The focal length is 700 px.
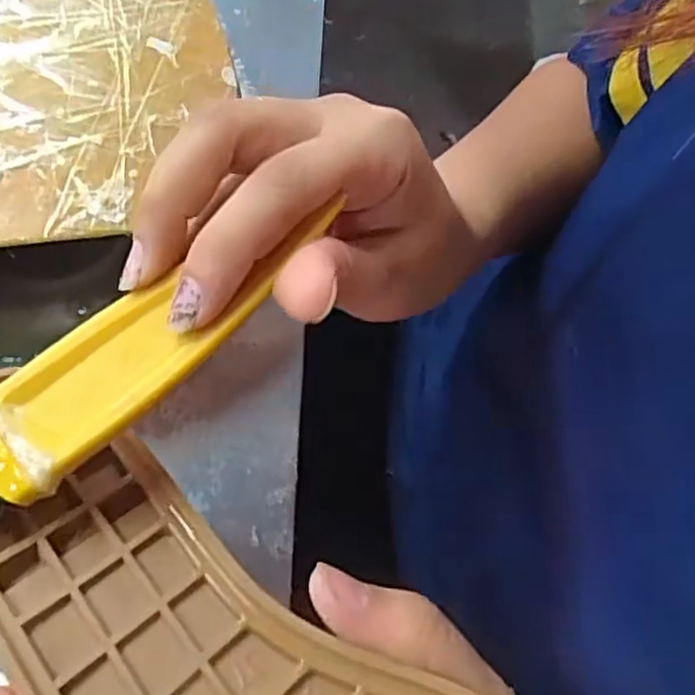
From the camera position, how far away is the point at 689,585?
0.815ft

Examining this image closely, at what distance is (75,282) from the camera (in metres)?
0.338

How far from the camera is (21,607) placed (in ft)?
0.560

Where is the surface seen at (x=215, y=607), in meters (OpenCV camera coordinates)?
(-0.035, 0.062, 0.184)

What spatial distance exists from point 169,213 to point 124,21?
0.614ft

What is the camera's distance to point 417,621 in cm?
18.3

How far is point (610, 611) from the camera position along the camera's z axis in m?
0.273

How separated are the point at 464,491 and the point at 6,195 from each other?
0.847ft

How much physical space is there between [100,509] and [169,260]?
7.0cm

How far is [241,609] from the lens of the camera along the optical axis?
184mm

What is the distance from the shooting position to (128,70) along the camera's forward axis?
0.304 metres

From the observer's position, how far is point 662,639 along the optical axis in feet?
0.840

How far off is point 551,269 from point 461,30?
1324 mm

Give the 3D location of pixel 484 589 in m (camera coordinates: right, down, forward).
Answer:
(0.059, 0.105, 0.348)

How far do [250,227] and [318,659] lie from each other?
4.11 inches

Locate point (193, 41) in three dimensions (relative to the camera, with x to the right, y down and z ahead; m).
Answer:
(-0.076, -0.151, 0.313)

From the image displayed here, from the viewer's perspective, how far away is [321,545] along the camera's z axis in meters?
0.452
